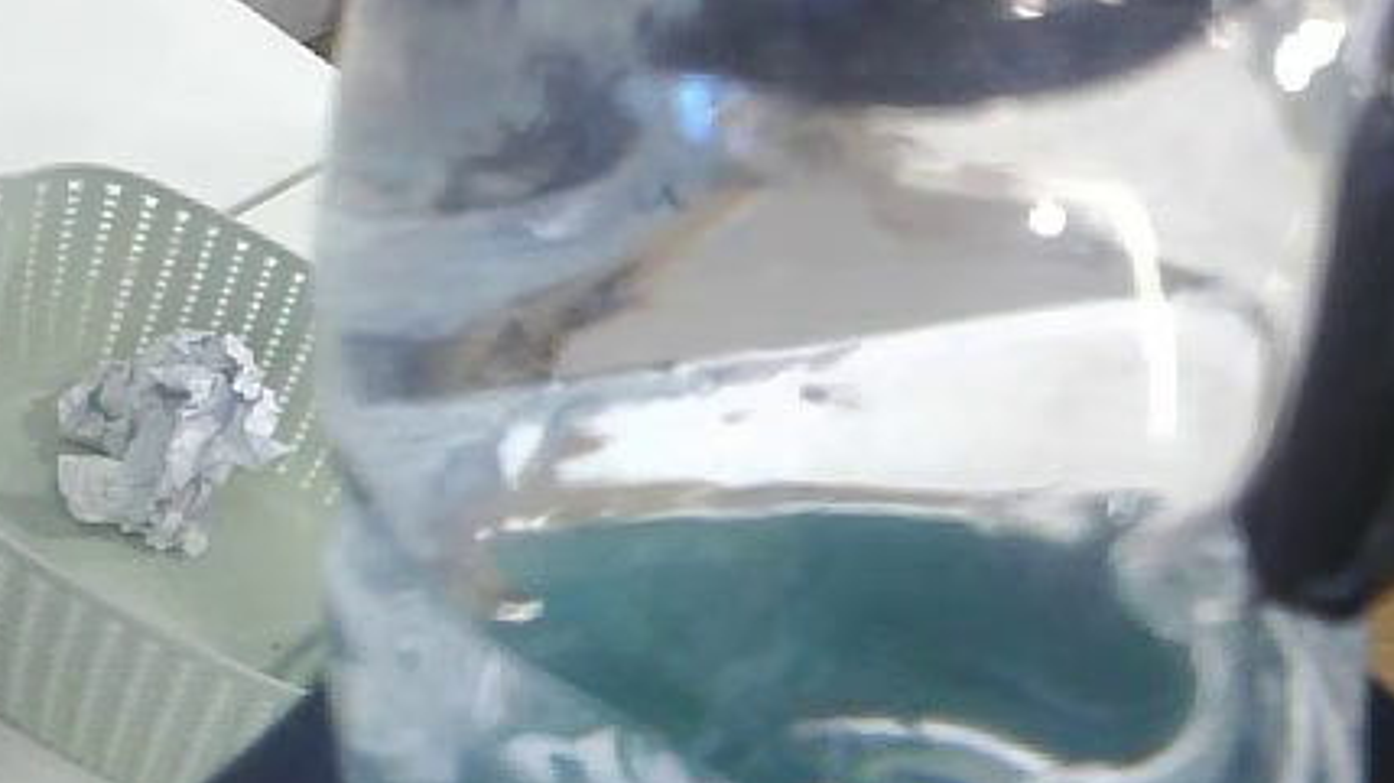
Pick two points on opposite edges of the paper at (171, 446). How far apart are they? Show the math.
Real size ≈ 7.2 cm
Edge pixels: (69, 508), (264, 391)
Size in the image = √((264 − 69)² + (508 − 391)²) = 227 px
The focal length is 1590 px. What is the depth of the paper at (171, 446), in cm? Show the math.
Depth = focal length × real size / size in the image = 1590 × 7.2 / 227 = 50.4 cm
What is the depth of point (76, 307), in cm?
56.7
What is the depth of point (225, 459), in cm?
53.6
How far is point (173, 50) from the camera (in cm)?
76.7
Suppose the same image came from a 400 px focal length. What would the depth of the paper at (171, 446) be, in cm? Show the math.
Depth = focal length × real size / size in the image = 400 × 7.2 / 227 = 12.7 cm
